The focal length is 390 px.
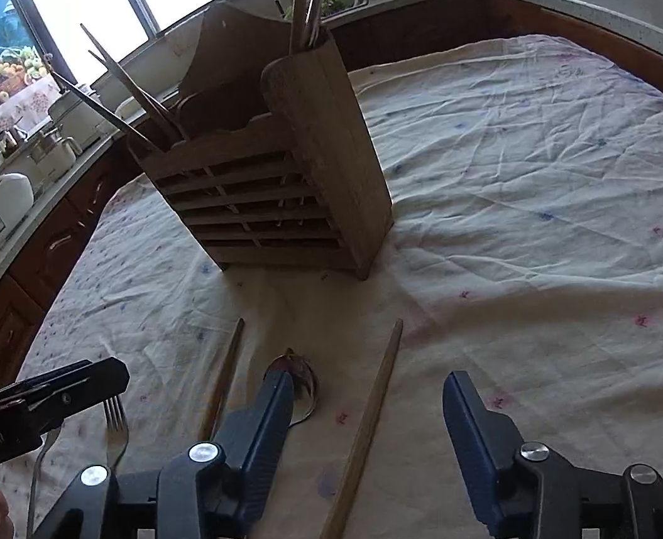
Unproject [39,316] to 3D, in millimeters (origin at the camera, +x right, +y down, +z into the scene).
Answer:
(-886, 132, 915)

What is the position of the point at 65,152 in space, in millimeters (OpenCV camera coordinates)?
(-1115, -484, 1280)

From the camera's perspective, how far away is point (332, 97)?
0.645ft

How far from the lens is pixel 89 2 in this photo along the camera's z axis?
4.839 feet

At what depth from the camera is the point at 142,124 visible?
0.245m

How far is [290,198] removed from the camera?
0.703 ft

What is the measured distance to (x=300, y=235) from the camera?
237 mm

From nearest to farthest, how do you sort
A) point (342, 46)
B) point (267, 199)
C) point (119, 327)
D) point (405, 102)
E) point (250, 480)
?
point (250, 480), point (267, 199), point (119, 327), point (405, 102), point (342, 46)

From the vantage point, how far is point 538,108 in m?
0.301

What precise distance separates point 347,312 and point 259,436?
5.71 inches

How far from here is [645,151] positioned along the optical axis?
0.680 ft

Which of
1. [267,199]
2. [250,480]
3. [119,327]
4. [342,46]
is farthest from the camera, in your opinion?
[342,46]

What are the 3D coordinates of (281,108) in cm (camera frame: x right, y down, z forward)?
(-2.5, -7.5, 17.1)

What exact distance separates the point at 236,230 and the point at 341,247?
3.25 inches

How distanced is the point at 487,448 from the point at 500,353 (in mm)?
104

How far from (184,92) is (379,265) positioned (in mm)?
200

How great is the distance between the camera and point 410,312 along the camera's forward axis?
0.683ft

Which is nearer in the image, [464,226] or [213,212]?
[464,226]

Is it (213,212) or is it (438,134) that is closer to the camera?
(213,212)

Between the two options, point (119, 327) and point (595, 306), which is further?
point (119, 327)

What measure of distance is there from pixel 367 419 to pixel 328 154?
0.449 feet

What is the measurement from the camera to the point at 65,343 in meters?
0.361

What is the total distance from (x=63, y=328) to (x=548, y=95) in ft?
1.989
